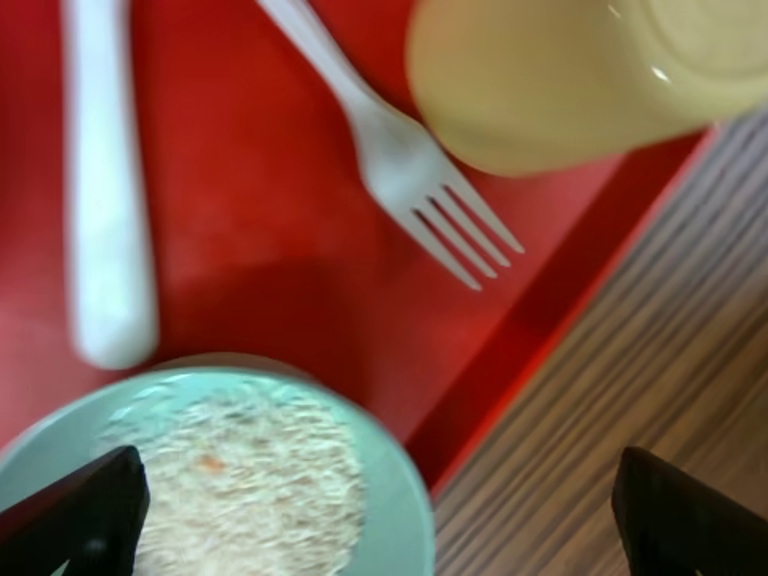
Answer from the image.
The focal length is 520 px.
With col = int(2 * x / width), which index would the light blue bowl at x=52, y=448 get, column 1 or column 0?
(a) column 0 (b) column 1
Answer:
a
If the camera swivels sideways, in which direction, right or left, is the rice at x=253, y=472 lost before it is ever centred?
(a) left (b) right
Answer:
b
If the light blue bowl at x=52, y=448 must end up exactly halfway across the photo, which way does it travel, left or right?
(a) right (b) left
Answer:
a
